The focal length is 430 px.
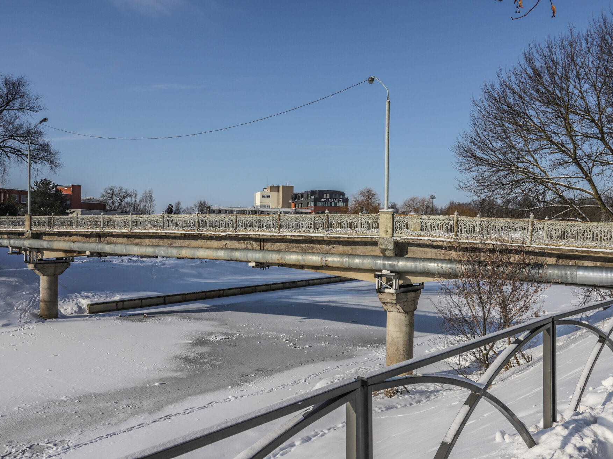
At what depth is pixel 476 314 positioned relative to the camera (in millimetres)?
18382

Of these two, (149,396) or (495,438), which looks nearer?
(495,438)

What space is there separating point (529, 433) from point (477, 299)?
15245 mm

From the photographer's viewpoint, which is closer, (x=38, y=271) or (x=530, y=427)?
(x=530, y=427)

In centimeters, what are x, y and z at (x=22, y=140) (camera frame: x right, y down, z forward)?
(-2326, -731, 3496)

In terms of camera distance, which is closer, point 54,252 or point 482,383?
point 482,383

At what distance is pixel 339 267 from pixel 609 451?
1546 cm

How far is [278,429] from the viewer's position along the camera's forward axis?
1498 millimetres

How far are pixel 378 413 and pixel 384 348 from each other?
10525 millimetres

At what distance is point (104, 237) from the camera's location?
88.7ft

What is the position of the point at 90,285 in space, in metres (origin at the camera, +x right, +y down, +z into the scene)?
(-18.61, 4.88, 36.83)

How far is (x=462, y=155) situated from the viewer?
23.6m

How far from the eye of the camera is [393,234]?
16.3 meters

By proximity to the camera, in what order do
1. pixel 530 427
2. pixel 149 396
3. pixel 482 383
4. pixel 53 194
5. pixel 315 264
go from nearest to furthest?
pixel 482 383, pixel 530 427, pixel 149 396, pixel 315 264, pixel 53 194

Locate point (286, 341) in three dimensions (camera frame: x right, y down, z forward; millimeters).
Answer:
(-1037, 5904, 22547)

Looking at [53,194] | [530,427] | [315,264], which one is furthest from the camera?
[53,194]

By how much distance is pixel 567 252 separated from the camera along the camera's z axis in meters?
13.3

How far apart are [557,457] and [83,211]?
7839cm

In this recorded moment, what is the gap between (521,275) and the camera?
13.9 metres

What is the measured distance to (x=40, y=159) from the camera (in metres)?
35.7

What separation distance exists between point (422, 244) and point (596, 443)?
13.8 m

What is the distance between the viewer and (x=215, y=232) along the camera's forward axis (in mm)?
21348

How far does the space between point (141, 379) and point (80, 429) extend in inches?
165
